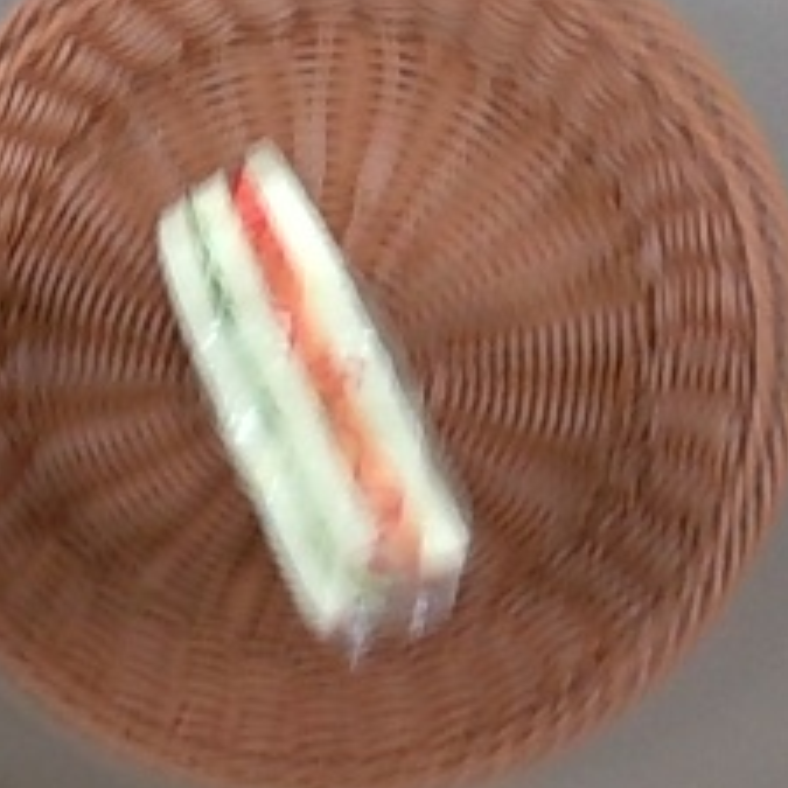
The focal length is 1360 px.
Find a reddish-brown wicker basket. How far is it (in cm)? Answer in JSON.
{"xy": [19, 159], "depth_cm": 43.3}
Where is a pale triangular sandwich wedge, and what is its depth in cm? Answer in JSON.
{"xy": [313, 397], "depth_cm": 38.1}
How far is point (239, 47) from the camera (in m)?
0.434
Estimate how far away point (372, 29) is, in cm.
42.8
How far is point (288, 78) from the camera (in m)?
0.434
